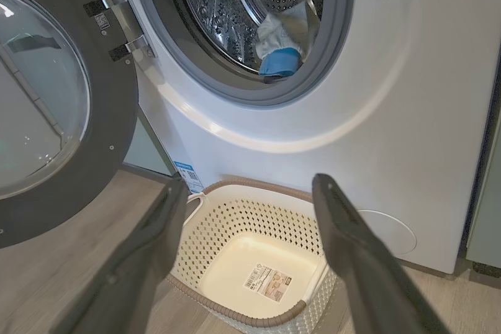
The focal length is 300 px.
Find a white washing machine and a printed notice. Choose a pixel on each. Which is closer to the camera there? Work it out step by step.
White washing machine: pixel (372, 120), depth ≈ 35.5 cm
Printed notice: pixel (267, 282), depth ≈ 55.5 cm
Depths: 35.5 < 55.5
Closer to the camera: white washing machine
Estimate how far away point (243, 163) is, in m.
0.57
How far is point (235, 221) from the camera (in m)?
0.65
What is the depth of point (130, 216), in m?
0.85
